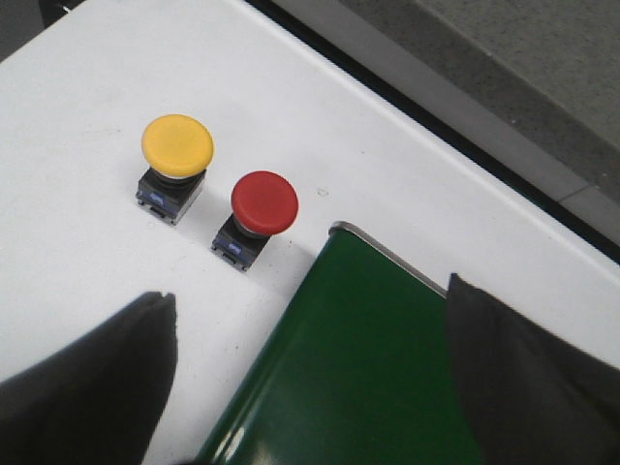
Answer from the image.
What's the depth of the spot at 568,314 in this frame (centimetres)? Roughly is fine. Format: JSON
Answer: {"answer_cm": 39}
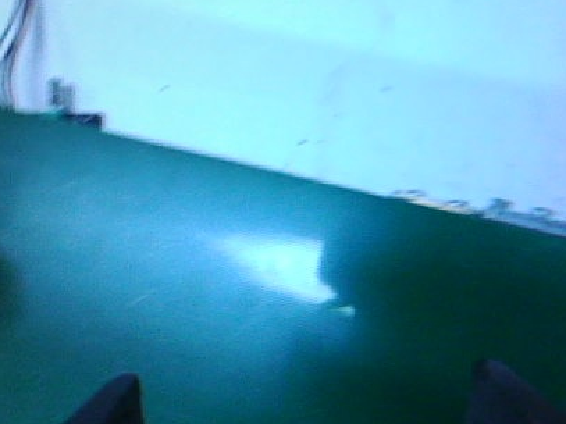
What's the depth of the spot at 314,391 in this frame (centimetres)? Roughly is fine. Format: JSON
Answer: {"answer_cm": 24}
